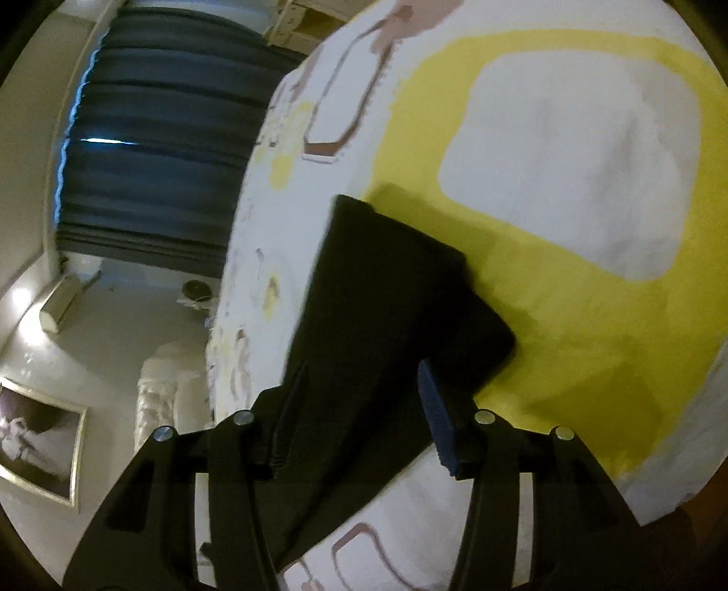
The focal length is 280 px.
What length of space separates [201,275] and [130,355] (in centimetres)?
139.2

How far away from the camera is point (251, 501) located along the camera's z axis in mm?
43

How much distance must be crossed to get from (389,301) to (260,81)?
315.8 cm

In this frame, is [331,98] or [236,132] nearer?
[331,98]

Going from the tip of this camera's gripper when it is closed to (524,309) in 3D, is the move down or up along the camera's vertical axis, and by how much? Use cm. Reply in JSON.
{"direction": "up", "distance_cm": 3.0}

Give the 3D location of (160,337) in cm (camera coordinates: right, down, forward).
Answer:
(-196.2, 42.6, 215.1)

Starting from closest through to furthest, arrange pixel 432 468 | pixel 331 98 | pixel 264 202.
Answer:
pixel 432 468, pixel 331 98, pixel 264 202

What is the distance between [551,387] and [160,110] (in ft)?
11.042

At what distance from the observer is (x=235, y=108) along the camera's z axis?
2190mm

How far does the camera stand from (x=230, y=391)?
2.335 ft

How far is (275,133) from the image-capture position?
67.0 centimetres

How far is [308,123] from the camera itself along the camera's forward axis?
369 millimetres

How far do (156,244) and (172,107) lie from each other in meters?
1.544

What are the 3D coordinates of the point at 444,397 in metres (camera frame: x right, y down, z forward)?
(0.027, 0.034, 0.084)

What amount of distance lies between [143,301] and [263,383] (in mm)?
3168

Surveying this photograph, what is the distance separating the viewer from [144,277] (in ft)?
8.648

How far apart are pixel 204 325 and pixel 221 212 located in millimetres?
1232

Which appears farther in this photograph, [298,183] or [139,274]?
[139,274]

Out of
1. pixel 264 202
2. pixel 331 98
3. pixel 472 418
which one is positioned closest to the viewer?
pixel 472 418

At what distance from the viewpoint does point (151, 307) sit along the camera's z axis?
244.6cm

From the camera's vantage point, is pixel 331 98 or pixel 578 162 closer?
pixel 578 162

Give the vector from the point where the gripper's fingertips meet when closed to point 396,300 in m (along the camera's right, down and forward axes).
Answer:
(0.016, -0.033, 0.020)

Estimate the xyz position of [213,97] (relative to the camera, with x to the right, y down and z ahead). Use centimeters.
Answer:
(-153.4, -199.6, 202.4)

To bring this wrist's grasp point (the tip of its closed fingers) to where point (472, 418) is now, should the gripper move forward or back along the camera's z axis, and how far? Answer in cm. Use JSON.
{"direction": "back", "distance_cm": 5.7}

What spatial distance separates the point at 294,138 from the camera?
1.402 feet

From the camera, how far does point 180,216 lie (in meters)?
2.513

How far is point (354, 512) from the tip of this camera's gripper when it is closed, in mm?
143
